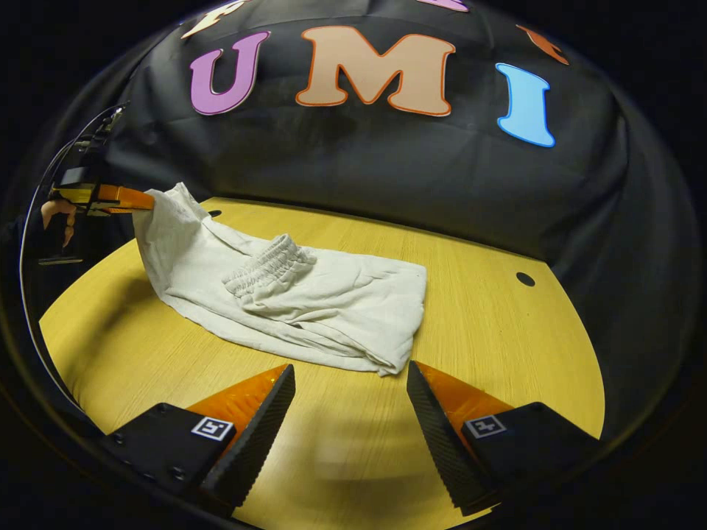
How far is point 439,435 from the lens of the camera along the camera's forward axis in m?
0.071

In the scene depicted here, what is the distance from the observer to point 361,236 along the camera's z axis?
1.832 ft

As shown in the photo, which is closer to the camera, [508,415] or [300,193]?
[508,415]

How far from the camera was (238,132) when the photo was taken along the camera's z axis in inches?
19.90

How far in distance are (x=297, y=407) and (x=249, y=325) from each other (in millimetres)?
141

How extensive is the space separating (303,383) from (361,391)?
6.6 cm

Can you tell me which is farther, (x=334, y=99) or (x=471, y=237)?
(x=471, y=237)

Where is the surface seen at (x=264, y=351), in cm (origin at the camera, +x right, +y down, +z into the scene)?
(-11.4, 12.4, 26.6)

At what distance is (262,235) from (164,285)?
267 millimetres

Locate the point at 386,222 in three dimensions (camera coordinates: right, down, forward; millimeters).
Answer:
(91, -134, 641)

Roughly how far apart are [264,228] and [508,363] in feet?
1.970

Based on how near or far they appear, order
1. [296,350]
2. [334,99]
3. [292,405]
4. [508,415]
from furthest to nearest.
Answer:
[334,99], [296,350], [292,405], [508,415]

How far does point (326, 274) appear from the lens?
367 mm

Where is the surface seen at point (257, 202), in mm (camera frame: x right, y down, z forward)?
(-318, -236, 713)

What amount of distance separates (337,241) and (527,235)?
511 mm

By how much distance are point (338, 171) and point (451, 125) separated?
308mm

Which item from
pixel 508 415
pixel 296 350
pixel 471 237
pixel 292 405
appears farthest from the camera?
pixel 471 237

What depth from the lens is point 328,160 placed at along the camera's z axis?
533 mm

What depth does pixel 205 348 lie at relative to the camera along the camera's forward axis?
9.84 inches

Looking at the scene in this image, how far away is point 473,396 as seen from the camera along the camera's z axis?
3.60 inches

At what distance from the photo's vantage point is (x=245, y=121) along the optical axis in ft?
1.556

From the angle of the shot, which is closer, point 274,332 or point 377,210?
point 274,332

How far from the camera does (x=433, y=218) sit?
577 millimetres
